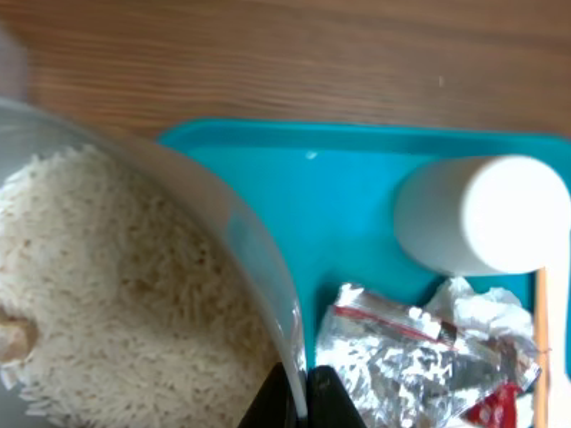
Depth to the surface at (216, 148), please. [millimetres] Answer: about 289 mm
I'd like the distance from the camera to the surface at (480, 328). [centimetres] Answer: about 25.9 cm
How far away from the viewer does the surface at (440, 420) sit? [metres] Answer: about 0.261 m
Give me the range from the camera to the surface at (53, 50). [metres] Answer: about 0.288 m
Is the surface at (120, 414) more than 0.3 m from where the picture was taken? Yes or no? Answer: no
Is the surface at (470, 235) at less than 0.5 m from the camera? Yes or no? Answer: yes
